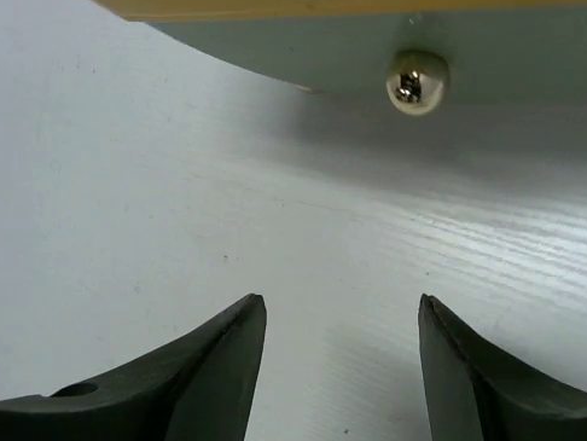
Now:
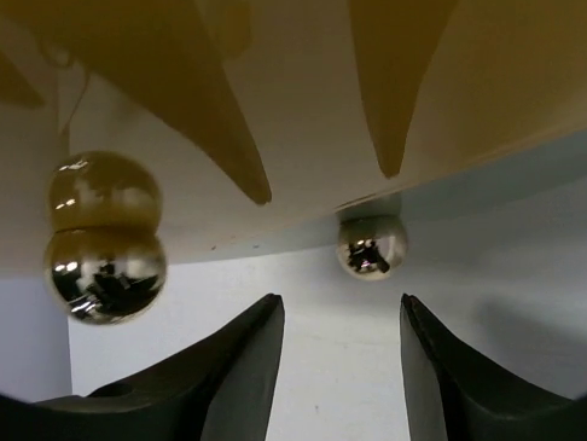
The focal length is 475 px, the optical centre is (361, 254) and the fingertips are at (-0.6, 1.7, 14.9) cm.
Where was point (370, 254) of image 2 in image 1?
[416, 86]
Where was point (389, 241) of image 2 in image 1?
[436, 82]
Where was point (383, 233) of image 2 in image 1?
[434, 73]
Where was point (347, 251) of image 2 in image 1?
[398, 81]
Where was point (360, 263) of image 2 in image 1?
[404, 92]
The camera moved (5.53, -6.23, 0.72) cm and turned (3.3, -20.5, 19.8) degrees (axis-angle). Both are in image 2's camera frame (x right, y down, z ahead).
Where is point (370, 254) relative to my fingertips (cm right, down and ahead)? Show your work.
Match in image 1: (416, 86)
Lens distortion: small
Without the rotation = (416, 86) rotated by (-3.3, 20.5, -19.8) degrees = (534, 63)
Disparity in y = 63 - 254 = -191 px
Pixels from centre = 63 - 254 = -191 px
Depth = (focal length × move down - pixels from centre × move ahead) / disparity = (475 × (-6.23) - (-191) × 0.72) / (-191) = (-2959.25 - (-137.52)) / (-191) = -2821.73 / (-191) = 14.8 cm
Right of the camera = (x - centre x) × depth / focal length = (370 - 361) × 14.8 / 475 = 0.3 cm
Down from the camera = (y - centre y) × depth / focal length = (254 - 254) × 14.8 / 475 = 0.0 cm
From the fingertips = (right, down, depth) - fingertips = (0.3, 0.0, 14.8) - (-0.6, 1.7, 14.9) = (0.9, -1.7, -0.1) cm
Between the fingers? maybe
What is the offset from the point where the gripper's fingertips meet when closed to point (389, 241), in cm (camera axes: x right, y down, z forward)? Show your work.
Match in image 1: (436, 82)
Lens distortion: small
Without the rotation = (436, 82) rotated by (-3.3, 20.5, -19.8) degrees = (554, 49)
Disparity in y = 49 - 241 = -192 px
Pixels from centre = 49 - 254 = -205 px
Depth = (focal length × move down - pixels from centre × move ahead) / disparity = (475 × (-6.23) - (-205) × 0.72) / (-192) = (-2959.25 - (-147.6)) / (-192) = -2811.65 / (-192) = 14.6 cm
Right of the camera = (x - centre x) × depth / focal length = (389 - 361) × 14.6 / 475 = 0.9 cm
Down from the camera = (y - centre y) × depth / focal length = (241 - 254) × 14.6 / 475 = -0.4 cm
From the fingertips = (right, down, depth) - fingertips = (0.9, -0.4, 14.6) - (-0.6, 1.7, 14.9) = (1.5, -2.1, -0.3) cm
Between the fingers? maybe
